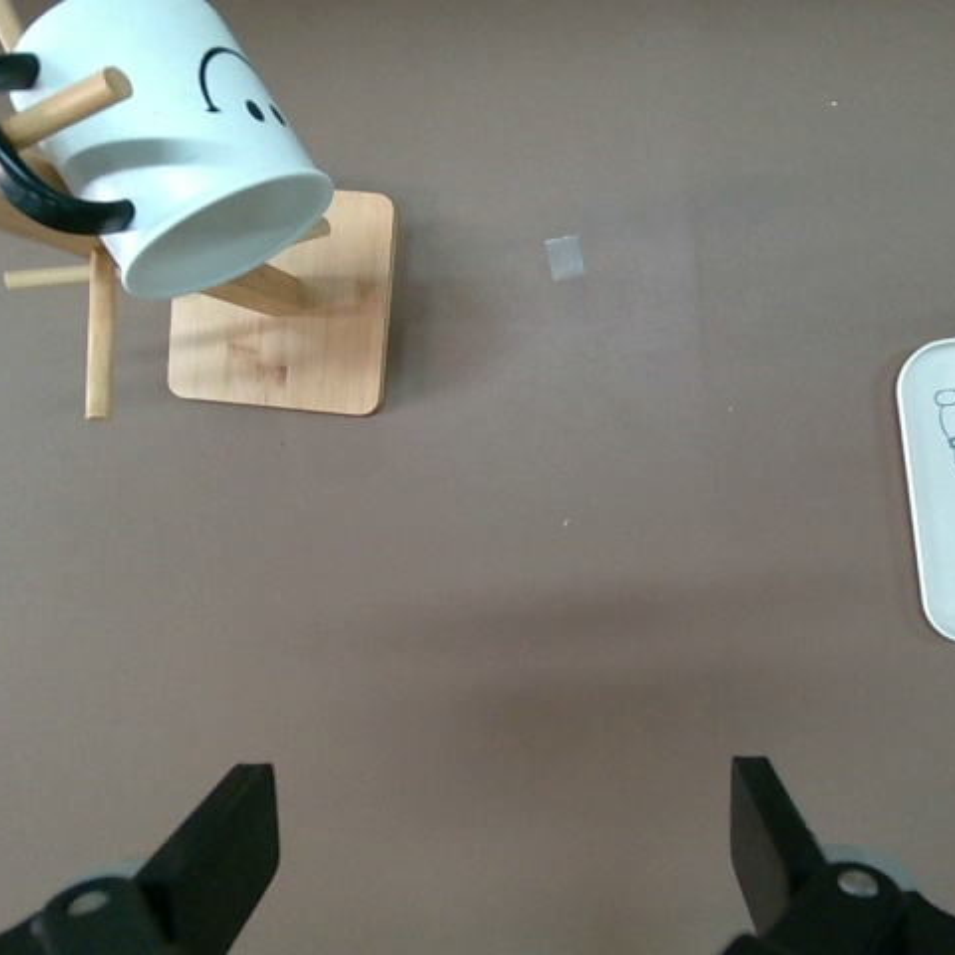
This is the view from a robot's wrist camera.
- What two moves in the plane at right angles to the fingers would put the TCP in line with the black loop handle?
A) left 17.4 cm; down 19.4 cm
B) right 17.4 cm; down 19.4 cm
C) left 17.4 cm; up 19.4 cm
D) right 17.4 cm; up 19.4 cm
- C
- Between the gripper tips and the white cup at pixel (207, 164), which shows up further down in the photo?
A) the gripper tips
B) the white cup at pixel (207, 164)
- A
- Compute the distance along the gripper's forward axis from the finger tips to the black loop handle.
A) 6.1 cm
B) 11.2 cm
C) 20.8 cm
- B
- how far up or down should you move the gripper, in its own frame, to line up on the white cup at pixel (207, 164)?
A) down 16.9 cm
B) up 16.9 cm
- B
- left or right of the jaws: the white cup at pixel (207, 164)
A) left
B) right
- A
